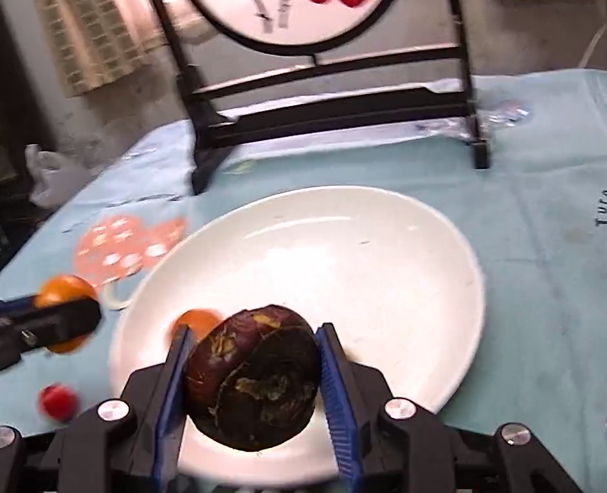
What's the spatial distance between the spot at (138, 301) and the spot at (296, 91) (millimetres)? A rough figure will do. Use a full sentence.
distance from the spot at (138, 301) to the spot at (296, 91) is roughly 953 millimeters
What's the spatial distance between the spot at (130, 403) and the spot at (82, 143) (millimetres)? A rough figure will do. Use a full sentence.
distance from the spot at (130, 403) to the spot at (82, 143) is roughly 1655 millimeters
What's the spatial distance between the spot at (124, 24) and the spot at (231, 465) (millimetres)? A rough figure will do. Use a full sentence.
distance from the spot at (124, 24) to the spot at (231, 465) is roughly 1211 millimeters
